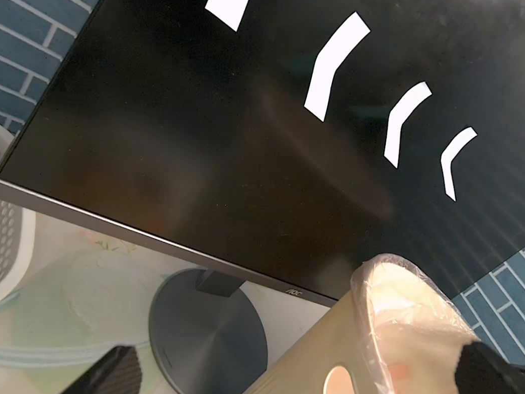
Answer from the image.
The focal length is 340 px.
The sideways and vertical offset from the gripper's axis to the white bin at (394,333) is 11 cm right and 25 cm down.
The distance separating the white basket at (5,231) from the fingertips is 39 cm.
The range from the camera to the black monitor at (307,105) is 27 cm.
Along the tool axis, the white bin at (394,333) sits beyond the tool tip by 19 cm.
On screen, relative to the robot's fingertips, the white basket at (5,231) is higher.
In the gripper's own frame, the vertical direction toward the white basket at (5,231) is down.
